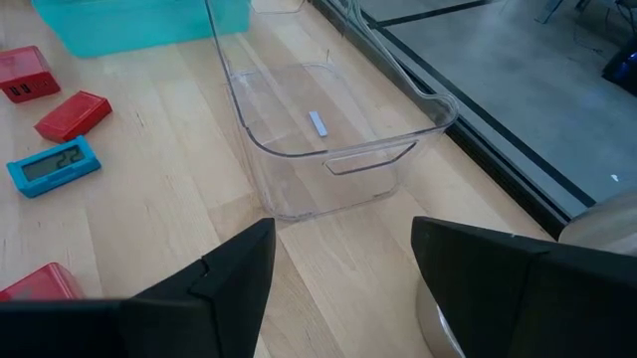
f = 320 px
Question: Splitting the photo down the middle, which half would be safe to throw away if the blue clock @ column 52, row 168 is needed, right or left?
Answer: right

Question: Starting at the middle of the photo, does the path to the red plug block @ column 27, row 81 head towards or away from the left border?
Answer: towards

